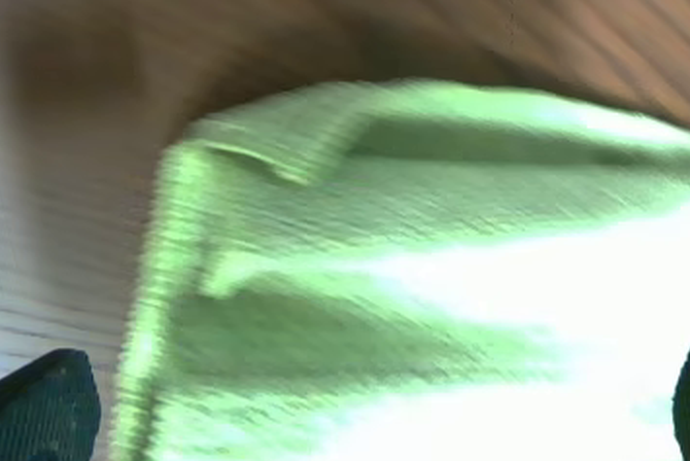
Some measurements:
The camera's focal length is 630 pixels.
Q: How far are the fingers' ends from the cloth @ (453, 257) (metres)?
A: 0.091
